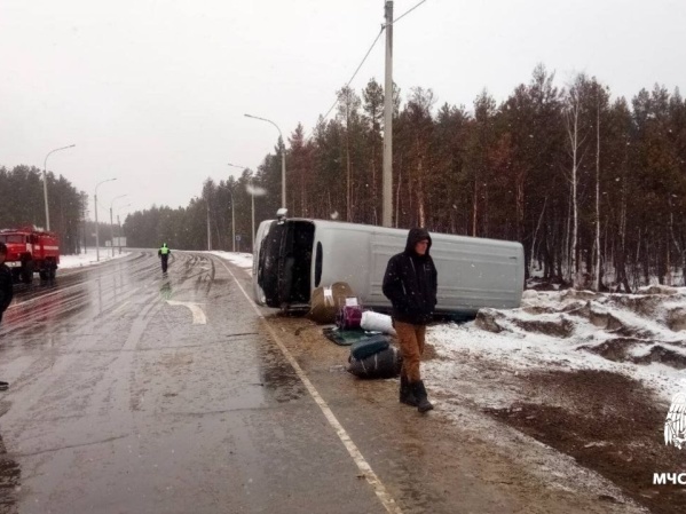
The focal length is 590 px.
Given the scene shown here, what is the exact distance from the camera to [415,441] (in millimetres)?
5299

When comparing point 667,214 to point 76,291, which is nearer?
point 76,291

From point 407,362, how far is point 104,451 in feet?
10.0

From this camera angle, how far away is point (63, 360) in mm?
8918

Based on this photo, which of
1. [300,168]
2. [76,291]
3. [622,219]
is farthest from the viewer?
[300,168]

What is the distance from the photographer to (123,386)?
7274 millimetres

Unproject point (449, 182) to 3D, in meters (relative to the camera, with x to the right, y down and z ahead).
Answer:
(7.47, -5.22, 41.58)

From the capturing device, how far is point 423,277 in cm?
626

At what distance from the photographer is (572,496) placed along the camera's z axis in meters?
4.17

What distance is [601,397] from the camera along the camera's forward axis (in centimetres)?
703

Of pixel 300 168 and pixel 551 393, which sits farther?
pixel 300 168

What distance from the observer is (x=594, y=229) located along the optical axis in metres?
34.6

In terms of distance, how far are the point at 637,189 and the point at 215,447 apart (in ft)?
120

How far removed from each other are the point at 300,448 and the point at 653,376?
18.4 ft

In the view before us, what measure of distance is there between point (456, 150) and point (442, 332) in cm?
3454

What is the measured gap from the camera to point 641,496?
422 cm

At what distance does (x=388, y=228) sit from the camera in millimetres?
14159

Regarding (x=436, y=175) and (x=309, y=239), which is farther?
(x=436, y=175)

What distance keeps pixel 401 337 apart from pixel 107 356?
518cm

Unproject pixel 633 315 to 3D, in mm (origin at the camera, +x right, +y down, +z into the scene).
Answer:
(5863, 1177, 11962)

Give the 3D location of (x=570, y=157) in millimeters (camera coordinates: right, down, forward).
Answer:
(13267, -5800, 34538)

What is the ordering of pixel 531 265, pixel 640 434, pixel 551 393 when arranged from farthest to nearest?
pixel 531 265, pixel 551 393, pixel 640 434

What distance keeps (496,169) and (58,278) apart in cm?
2566
